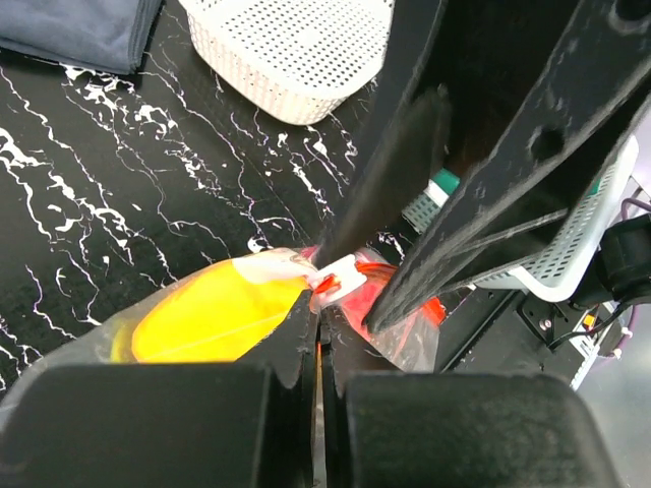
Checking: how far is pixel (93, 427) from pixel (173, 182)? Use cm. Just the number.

41.0

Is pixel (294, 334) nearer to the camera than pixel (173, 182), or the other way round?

pixel (294, 334)

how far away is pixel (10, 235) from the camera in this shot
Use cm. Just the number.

34.0

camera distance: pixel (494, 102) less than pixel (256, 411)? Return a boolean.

False

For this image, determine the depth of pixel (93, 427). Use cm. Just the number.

3.1

